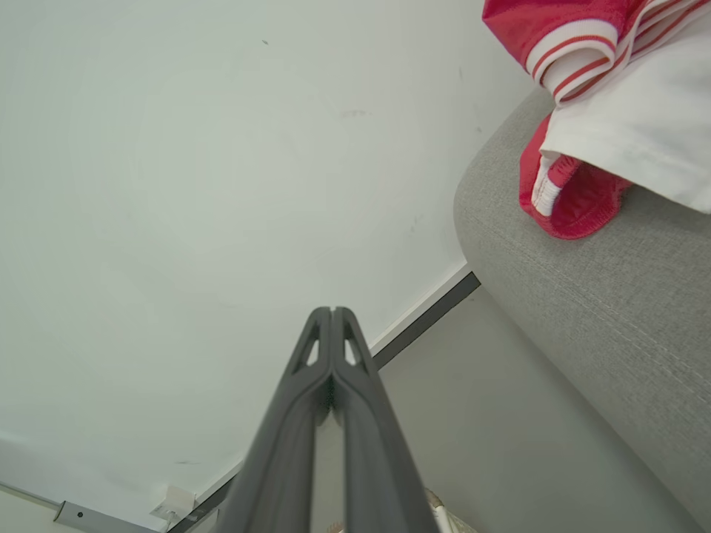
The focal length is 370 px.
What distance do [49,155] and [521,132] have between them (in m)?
0.673

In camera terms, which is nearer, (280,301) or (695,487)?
(695,487)

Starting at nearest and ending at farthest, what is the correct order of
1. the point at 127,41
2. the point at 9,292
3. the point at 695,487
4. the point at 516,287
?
the point at 695,487
the point at 516,287
the point at 127,41
the point at 9,292

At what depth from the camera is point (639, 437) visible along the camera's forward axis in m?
0.218

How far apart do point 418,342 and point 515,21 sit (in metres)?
0.665

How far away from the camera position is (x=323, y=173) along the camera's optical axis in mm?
635

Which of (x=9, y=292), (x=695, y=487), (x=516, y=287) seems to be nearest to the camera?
(x=695, y=487)

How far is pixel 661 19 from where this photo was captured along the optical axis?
20.5 cm

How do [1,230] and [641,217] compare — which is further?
[1,230]

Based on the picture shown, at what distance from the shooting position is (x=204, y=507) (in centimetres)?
95.3

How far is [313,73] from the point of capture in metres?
0.568

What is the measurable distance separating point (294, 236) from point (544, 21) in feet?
1.672

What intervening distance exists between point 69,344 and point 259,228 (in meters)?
0.479

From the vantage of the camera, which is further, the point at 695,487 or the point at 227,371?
the point at 227,371

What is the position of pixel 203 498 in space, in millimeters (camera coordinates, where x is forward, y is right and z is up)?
(939, -431, -655)

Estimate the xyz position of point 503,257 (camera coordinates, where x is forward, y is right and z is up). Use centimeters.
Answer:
(33.1, 13.1, 0.8)

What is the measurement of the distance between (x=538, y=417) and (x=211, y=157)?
0.653m

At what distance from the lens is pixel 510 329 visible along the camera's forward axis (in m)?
0.664

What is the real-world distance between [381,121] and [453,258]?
304 mm

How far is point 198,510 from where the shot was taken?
948mm

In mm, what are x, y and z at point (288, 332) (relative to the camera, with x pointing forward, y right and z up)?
(767, -148, -144)

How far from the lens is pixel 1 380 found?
71.1cm

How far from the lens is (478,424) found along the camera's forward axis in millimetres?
594
